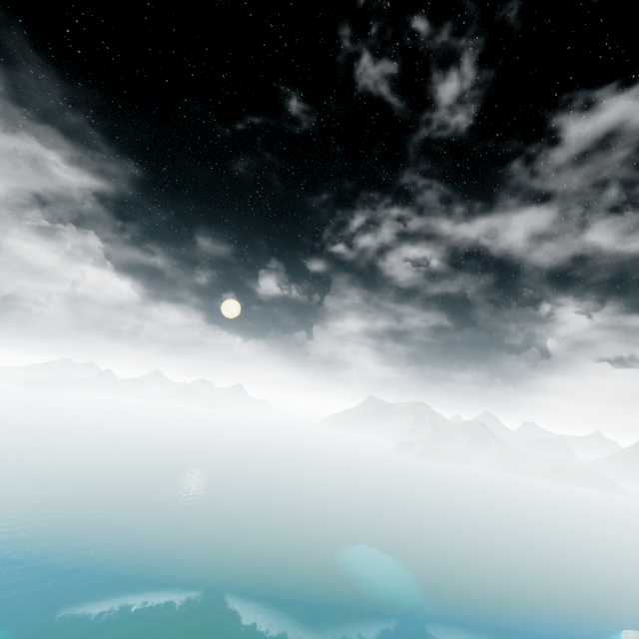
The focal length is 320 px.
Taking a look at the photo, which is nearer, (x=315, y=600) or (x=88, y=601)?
(x=88, y=601)

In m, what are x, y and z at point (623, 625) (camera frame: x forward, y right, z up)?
(77.94, 74.16, -74.65)

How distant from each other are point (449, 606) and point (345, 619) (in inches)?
1057

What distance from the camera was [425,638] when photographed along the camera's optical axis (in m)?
64.2

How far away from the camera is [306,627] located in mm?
65812

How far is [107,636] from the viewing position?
56938 mm

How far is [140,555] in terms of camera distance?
7988 cm

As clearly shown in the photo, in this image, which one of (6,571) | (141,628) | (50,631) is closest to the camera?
(50,631)

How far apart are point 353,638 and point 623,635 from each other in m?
53.1

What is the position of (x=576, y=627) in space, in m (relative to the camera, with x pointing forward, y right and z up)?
(72.25, 58.14, -69.65)

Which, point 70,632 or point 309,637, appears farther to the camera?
point 309,637

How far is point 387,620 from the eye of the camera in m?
67.9

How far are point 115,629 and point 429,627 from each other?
61.4 m

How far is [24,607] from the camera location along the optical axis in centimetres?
5909

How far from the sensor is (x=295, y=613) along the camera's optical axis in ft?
228

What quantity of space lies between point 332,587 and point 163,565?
4160cm

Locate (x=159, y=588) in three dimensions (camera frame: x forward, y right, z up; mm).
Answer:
(68750, -34482, -57900)

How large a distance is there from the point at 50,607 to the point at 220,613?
3163 centimetres

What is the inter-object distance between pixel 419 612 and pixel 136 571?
211 ft

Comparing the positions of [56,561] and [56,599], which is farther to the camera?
[56,561]

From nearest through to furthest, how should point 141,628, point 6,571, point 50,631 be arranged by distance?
1. point 50,631
2. point 141,628
3. point 6,571

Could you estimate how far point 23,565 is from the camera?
230ft

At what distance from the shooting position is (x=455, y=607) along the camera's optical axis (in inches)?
3009
